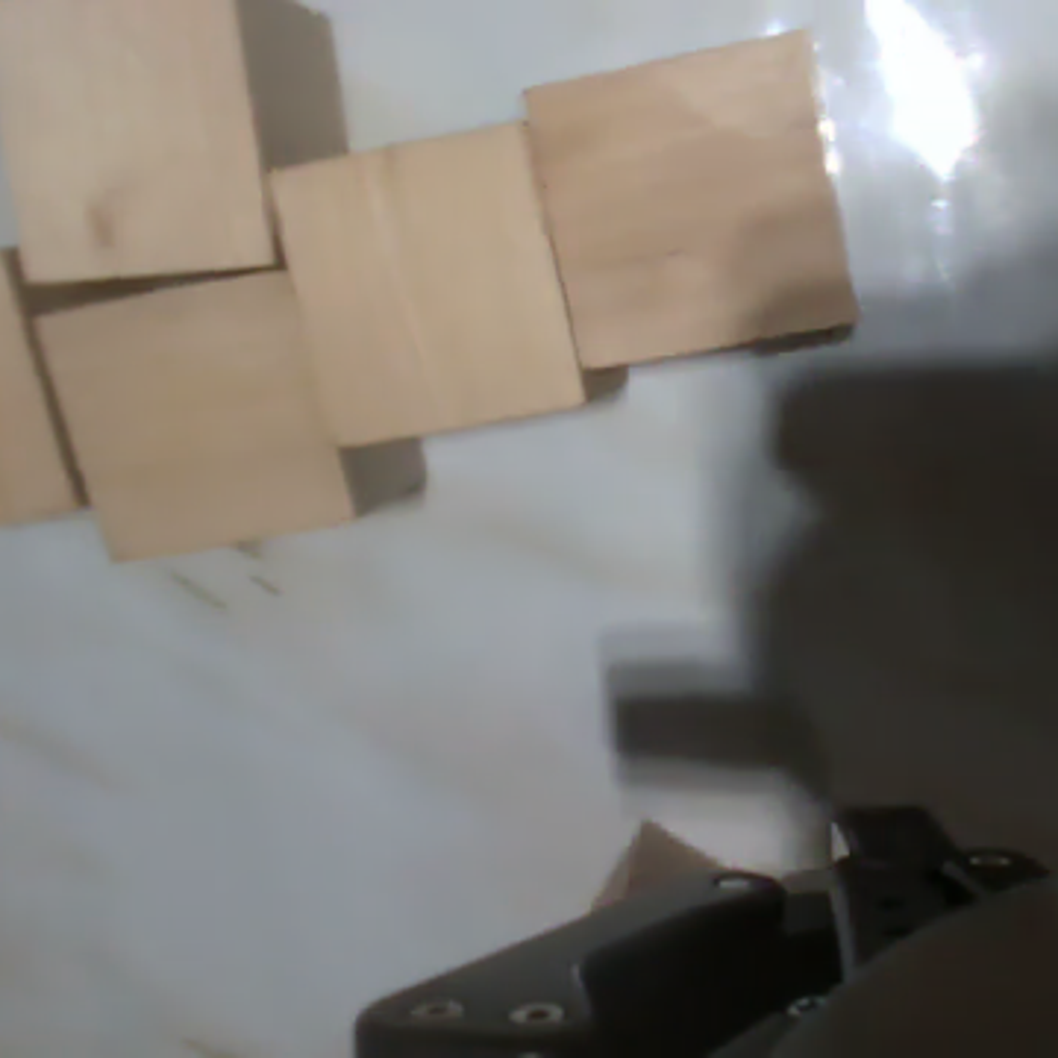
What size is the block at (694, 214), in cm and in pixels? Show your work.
True size ~ 4.8 cm
Opposite edges: (666, 62), (719, 349)
Size in pixels = sqrt((719 - 666)**2 + (349 - 62)**2) = 292 px
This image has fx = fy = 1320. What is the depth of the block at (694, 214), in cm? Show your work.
Depth = focal length * true size / size in pixels = 1320 * 4.8 / 292 = 21.7 cm
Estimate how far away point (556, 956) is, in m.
0.118
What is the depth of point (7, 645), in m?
0.317
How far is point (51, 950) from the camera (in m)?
0.335
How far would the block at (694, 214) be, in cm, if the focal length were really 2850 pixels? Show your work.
Depth = focal length * true size / size in pixels = 2850 * 4.8 / 292 = 46.8 cm
